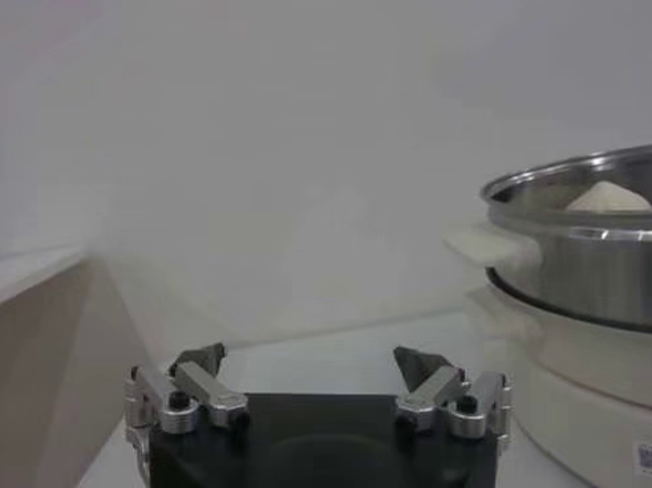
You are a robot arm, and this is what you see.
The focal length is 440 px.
From the camera, how far is the steamer at (611,260)? -> 0.275m
From the camera, how far is the spot at (244,328)? -> 0.675m
From the camera, how far is the spot at (590,88)? -> 0.616m
From the camera, how far is the spot at (197,121)? -> 0.618m
From the camera, how far is the spot at (57,390)? -> 0.701m
From the camera, how far is the spot at (630,398)? -> 0.291m
Say whether the spot at (421,28) is located less than 0.4m from the camera that shot this. -> nope
What's the z-distance of the spot at (470,273) from the camera? -> 0.660m
